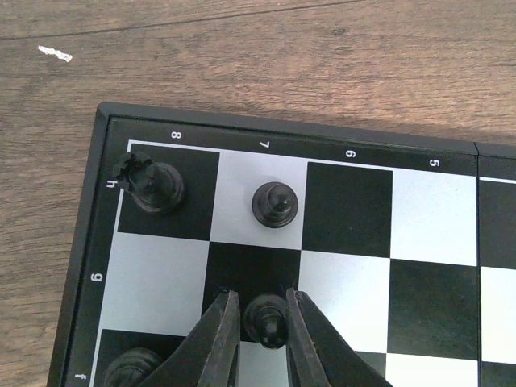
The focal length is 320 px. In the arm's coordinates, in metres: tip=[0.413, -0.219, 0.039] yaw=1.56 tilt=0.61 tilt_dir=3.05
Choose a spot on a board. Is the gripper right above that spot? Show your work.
Board: pixel (398, 242)
Where the gripper would land: (262, 310)
Gap right in the image ≈ 0.049 m
Gap up in the image ≈ 0.021 m
Image right, in the arm's axes = (cos(yaw), sin(yaw)) = (cos(1.56), sin(1.56)) = (0.011, 1.000)
Image up, in the arm's axes = (-sin(yaw), cos(yaw)) = (-1.000, 0.011)
Move = gap right · image right + gap up · image up = 0.049 · (0.011, 1.000) + 0.021 · (-1.000, 0.011) = (-0.020, 0.049) m
Goal = tip + move = (0.413, -0.219) + (-0.020, 0.049) = (0.393, -0.170) m
Distance to move = √((-0.020)² + 0.049²) = 0.053 m
Lined up (within 0.02 m)? 0.053 ≥ 0.02, so no
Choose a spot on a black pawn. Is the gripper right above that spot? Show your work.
Black pawn: pixel (275, 201)
Where the gripper would land: (262, 310)
Gap right in the image ≈ 0.004 m
Gap up in the image ≈ 0.032 m
Image right, in the arm's axes = (cos(yaw), sin(yaw)) = (cos(1.56), sin(1.56)) = (0.011, 1.000)
Image up, in the arm's axes = (-sin(yaw), cos(yaw)) = (-1.000, 0.011)
Move = gap right · image right + gap up · image up = 0.004 · (0.011, 1.000) + 0.032 · (-1.000, 0.011) = (-0.032, 0.004) m
Goal = tip + move = (0.413, -0.219) + (-0.032, 0.004) = (0.381, -0.215) m
Distance to move = √((-0.032)² + 0.004²) = 0.032 m
Lined up (within 0.02 m)? 0.032 ≥ 0.02, so no
